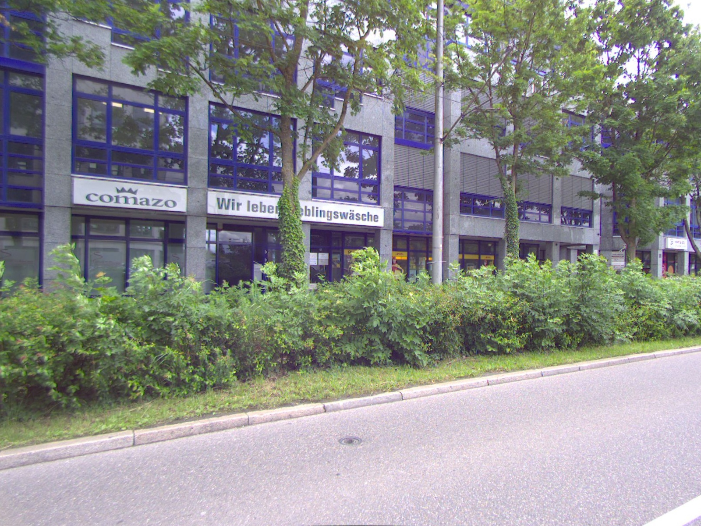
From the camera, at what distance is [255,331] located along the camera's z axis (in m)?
5.45

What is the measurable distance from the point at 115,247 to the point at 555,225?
69.7 feet

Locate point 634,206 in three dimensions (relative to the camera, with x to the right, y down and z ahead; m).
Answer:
(12.45, -2.39, 18.66)

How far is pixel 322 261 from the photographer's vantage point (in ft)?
63.5

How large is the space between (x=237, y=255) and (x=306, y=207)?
371 cm

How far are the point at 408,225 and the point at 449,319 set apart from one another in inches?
509

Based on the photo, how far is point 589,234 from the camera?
25.2 meters

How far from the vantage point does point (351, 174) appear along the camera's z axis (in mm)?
19839

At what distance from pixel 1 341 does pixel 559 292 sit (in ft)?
26.9

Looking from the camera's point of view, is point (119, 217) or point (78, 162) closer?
point (78, 162)

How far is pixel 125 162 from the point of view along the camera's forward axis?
13.3 metres

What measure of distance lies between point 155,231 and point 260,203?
445cm

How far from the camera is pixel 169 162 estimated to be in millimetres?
13914

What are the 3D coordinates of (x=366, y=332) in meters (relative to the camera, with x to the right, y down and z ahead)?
(0.23, 0.95, 6.13)

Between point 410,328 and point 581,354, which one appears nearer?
point 410,328

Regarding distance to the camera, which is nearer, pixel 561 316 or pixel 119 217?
pixel 561 316

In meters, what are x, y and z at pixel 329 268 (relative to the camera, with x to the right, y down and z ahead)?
(-0.92, 0.21, 19.52)

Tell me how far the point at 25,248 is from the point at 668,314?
1847cm

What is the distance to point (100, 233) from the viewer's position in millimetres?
15184

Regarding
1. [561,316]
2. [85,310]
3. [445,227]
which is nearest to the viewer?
[85,310]

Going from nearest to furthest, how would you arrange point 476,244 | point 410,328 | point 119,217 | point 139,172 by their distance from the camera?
1. point 410,328
2. point 139,172
3. point 119,217
4. point 476,244

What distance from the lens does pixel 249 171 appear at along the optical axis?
1521cm

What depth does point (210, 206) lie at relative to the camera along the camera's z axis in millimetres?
14248
